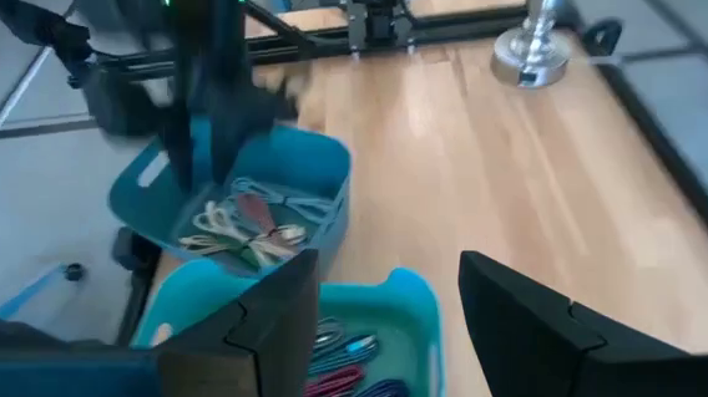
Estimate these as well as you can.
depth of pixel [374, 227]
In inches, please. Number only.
22
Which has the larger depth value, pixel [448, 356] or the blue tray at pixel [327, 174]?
blue tray at pixel [327, 174]
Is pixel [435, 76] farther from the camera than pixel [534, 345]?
yes
